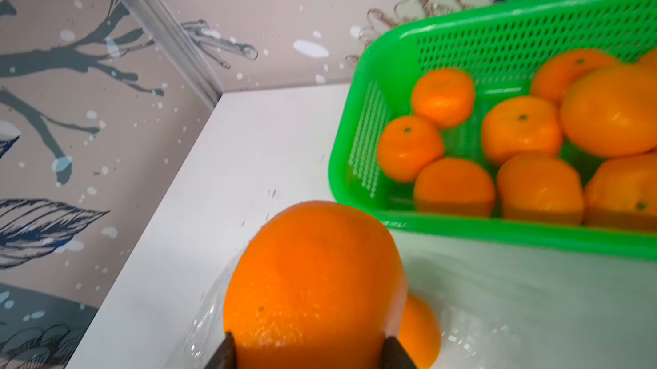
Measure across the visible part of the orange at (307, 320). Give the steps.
Physical size ≈ 4.9 cm
Edge pixels: (225, 298), (382, 341)
Size in pixels = √((382 − 225)² + (341 − 298)²) = 163 px
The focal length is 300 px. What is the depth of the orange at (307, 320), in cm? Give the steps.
Depth = focal length × physical size ÷ size in pixels = 300 × 4.9 ÷ 163 = 9.0 cm
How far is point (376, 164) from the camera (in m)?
0.373
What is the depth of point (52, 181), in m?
0.458
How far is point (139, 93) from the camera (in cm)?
56.5
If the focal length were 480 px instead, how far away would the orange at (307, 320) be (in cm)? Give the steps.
Depth = focal length × physical size ÷ size in pixels = 480 × 4.9 ÷ 163 = 14.4 cm
